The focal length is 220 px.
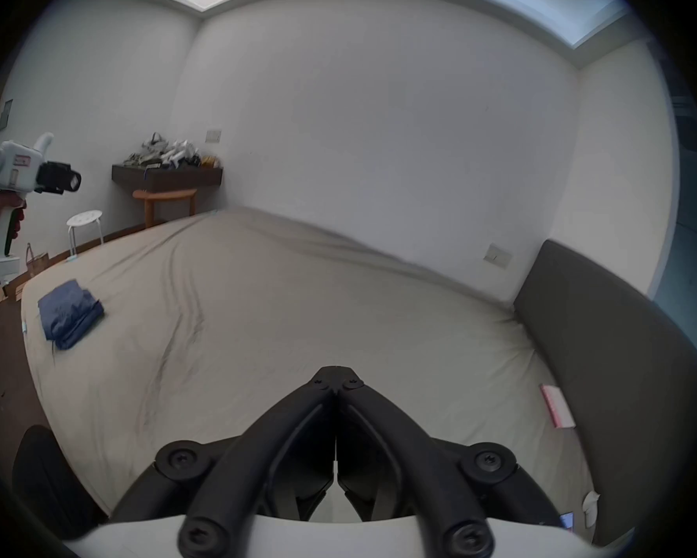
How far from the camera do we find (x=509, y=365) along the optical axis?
66.2cm

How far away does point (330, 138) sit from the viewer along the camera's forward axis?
1146 millimetres

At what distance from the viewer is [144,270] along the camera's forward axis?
0.536m

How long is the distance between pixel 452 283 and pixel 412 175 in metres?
0.665

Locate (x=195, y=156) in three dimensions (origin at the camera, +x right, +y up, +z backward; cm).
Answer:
(-105.3, 85.0, -114.5)

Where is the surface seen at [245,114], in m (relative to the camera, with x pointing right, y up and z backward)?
(-0.716, 1.165, -1.176)

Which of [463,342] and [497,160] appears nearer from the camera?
[463,342]

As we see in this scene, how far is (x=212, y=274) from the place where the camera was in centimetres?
65.6

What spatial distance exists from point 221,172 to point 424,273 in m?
1.606

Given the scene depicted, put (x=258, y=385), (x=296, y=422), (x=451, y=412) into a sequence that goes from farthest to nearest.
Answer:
(x=451, y=412) > (x=258, y=385) > (x=296, y=422)

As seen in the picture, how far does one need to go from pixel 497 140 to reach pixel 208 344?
1562 millimetres

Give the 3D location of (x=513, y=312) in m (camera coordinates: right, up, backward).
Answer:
(1.031, -0.214, -1.137)

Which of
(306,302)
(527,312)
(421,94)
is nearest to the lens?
(306,302)

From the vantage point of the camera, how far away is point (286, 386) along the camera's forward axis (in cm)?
41.6

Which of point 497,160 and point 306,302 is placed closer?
point 306,302

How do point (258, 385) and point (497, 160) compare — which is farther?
point (497, 160)

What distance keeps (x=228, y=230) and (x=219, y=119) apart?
1075 millimetres

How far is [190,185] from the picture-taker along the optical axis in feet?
3.789

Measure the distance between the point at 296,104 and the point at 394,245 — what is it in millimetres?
1101

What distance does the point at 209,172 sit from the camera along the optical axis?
1269 mm

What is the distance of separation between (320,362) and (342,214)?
39.79 inches

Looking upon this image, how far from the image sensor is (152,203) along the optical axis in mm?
903

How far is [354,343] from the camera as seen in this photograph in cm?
59.1
